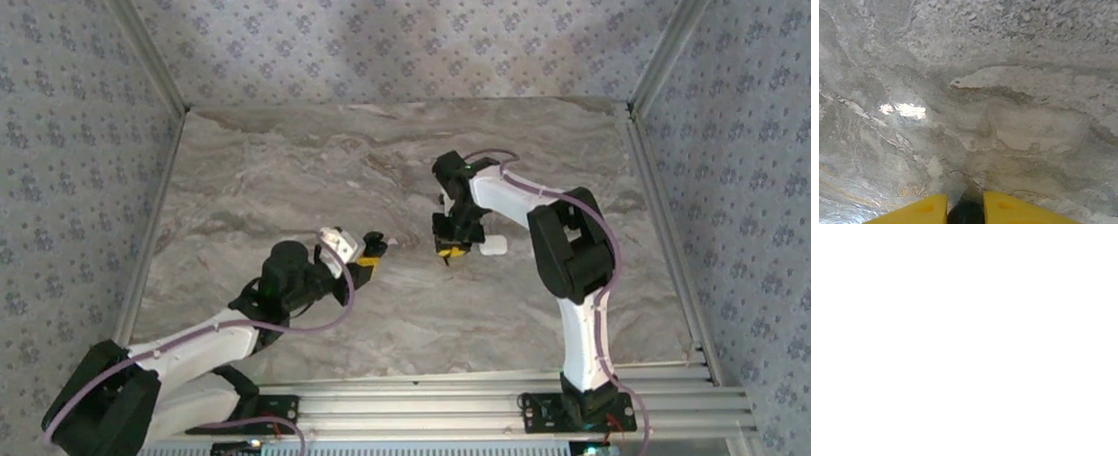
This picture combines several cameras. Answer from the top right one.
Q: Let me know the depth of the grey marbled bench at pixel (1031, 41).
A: Approximately 6.4 cm.
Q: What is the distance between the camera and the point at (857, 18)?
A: Approximately 7.0 cm.
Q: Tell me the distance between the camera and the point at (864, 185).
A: Approximately 10.5 cm.
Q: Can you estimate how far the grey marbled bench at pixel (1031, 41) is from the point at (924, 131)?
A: Approximately 4.2 cm.
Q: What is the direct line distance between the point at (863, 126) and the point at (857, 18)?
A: Approximately 3.6 cm.
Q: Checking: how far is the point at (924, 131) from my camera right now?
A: Approximately 8.5 cm.
